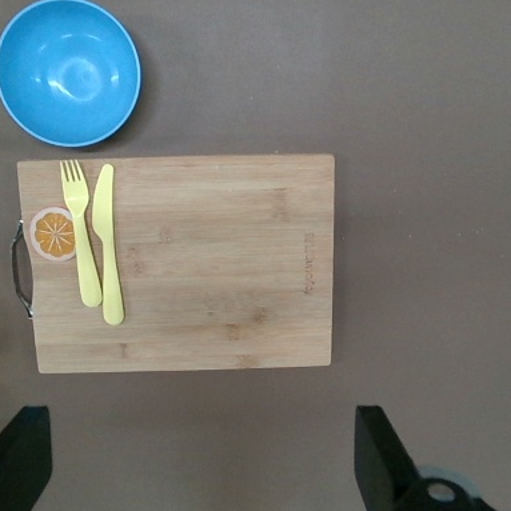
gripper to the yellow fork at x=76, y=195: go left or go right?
For alignment with the yellow fork at x=76, y=195, the direction of travel is left.
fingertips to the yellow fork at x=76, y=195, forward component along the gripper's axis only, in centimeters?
Projected onto the approach axis, the distance from the fingertips to the yellow fork at x=76, y=195 comes to 37.9 cm.
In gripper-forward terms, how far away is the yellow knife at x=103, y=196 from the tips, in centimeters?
The approach-axis offset between the TCP and the yellow knife at x=103, y=196 is 38.4 cm.
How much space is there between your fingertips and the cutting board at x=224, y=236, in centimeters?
The cutting board at x=224, y=236 lies roughly 39.5 cm from the fingertips.
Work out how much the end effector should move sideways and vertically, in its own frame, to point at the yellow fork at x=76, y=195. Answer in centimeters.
In the gripper's frame, pointing the fingers straight at the yellow fork at x=76, y=195 calls for a shift of 15.7 cm left and 5.7 cm up.
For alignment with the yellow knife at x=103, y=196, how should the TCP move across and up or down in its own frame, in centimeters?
To line the gripper up with the yellow knife at x=103, y=196 in its own frame, it should move 13.0 cm left and 5.5 cm up.
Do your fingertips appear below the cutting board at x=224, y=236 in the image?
Yes.
